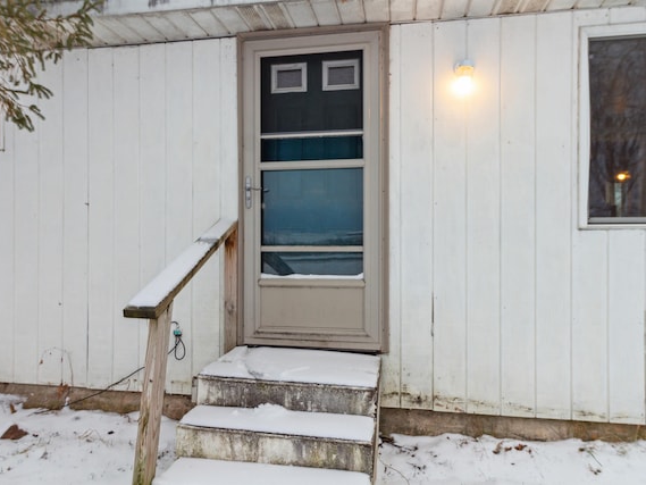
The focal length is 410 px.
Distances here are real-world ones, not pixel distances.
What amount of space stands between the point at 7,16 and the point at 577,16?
307 cm

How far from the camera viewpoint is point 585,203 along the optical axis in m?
2.37

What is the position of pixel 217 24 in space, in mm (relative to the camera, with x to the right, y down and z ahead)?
(-652, -1341, 2525)

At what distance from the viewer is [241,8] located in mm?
2334

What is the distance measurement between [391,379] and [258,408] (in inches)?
34.2

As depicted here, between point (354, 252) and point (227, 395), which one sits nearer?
point (227, 395)

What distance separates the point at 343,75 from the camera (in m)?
2.60

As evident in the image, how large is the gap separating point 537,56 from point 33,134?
3362 mm

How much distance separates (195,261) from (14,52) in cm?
161

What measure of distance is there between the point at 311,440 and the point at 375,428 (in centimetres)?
31

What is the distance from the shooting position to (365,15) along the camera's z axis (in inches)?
95.3

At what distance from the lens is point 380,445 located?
237cm

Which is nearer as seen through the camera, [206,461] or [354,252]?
[206,461]

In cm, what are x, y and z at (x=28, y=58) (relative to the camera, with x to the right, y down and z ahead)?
(-165, -103, 229)

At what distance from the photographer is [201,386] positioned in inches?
85.4

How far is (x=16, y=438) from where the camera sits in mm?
2459

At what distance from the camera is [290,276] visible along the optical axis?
2.65m

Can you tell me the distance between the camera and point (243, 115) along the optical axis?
2.67 meters

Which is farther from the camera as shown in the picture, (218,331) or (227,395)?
(218,331)

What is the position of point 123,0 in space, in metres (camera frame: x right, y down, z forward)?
(-1.17, -1.41, 2.38)

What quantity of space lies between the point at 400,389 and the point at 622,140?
1936 mm
